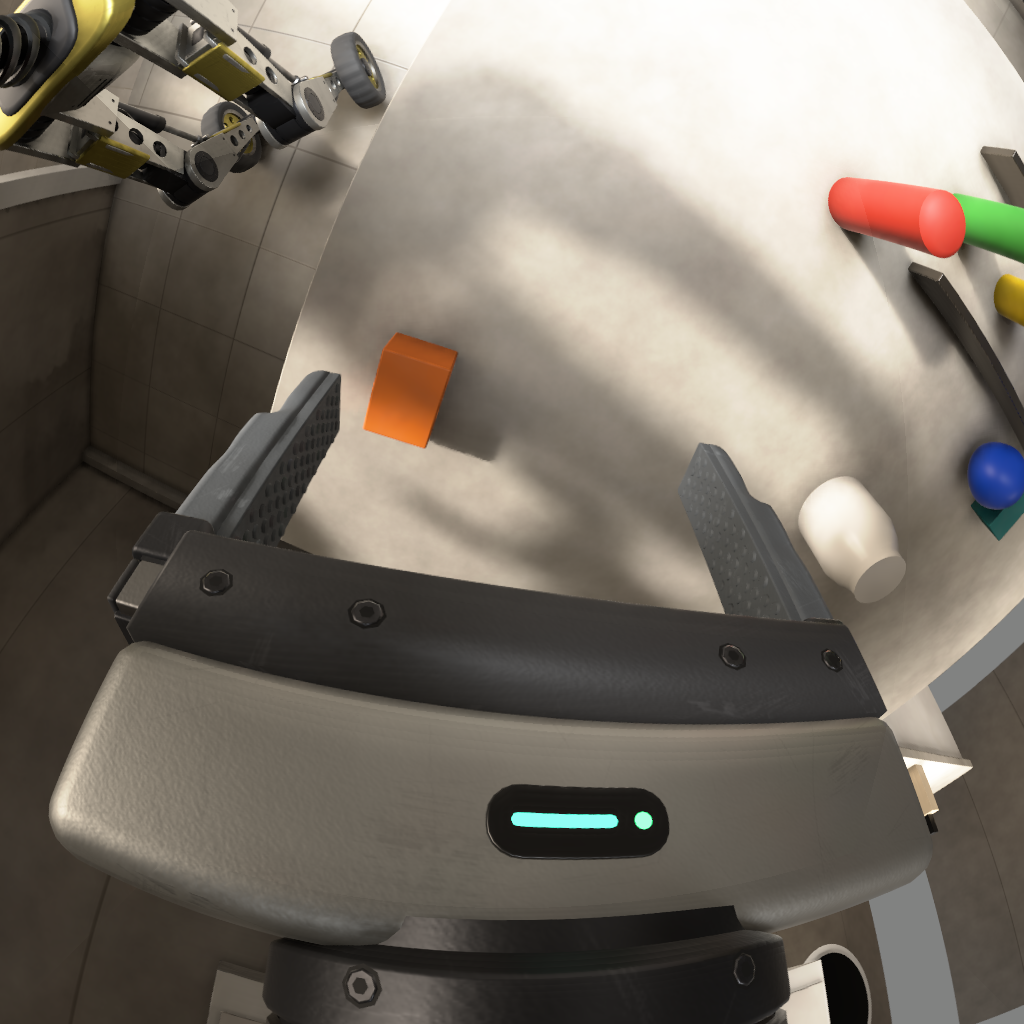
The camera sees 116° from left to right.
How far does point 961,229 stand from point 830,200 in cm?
13.7

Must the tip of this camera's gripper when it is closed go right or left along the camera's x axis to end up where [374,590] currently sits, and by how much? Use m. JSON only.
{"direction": "left", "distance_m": 0.020}

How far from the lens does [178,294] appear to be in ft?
3.974

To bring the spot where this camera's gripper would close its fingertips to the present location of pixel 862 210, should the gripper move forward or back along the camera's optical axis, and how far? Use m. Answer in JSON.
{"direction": "forward", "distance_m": 0.134}

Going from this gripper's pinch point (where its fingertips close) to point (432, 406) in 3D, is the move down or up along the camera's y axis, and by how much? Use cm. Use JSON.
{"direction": "up", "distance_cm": 6.5}

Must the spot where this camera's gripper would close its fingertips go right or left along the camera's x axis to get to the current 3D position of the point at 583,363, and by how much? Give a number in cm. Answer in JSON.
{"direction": "right", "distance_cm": 6.2}

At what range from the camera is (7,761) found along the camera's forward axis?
726 mm

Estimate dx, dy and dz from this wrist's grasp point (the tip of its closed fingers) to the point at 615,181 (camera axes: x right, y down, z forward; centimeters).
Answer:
(8.1, -24.4, 19.1)

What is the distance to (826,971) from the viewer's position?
3.747 ft

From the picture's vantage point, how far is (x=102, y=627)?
1.174 metres

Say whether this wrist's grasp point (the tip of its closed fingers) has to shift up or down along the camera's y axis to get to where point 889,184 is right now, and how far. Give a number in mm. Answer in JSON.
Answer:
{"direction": "up", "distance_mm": 229}

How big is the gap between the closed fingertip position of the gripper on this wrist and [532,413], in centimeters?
33.0

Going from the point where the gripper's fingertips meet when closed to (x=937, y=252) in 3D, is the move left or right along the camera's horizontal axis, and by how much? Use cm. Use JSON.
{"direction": "right", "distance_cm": 29.9}

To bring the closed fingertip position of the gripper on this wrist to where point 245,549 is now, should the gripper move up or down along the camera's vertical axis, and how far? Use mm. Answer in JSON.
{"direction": "down", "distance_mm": 29}

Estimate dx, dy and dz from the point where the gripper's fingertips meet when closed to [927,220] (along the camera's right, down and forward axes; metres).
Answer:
(0.282, -0.176, 0.069)

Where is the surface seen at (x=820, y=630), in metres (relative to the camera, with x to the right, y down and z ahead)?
(0.052, 0.020, 0.073)

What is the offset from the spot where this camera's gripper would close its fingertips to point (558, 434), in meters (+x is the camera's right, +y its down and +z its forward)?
(0.042, -0.051, 0.334)

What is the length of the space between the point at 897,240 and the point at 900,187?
4.3cm

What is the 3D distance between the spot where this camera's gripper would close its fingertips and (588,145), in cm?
32.5

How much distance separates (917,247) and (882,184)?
0.214 feet
